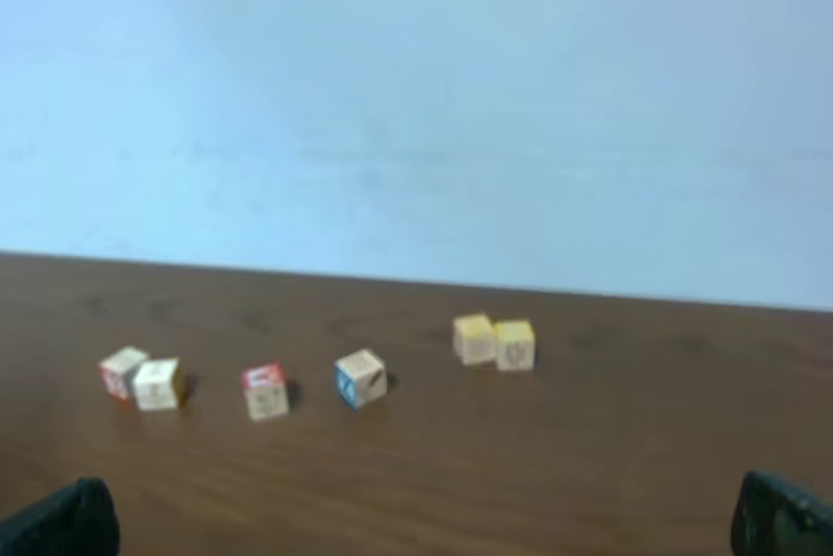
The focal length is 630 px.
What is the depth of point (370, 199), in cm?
64.5
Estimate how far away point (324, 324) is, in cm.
60.8
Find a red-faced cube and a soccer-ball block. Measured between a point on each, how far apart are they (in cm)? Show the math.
Red-faced cube: at (266, 378), depth: about 48.7 cm
Soccer-ball block: at (360, 368), depth: about 49.2 cm
Offset across the image: about 7.4 cm
Depth offset = 49.2 - 48.7 = 0.5 cm
Straight-line distance = sqrt(offset across the image^2 + depth offset^2) = sqrt(7.4^2 + 0.5^2) = 7.4 cm
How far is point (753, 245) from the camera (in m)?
0.569
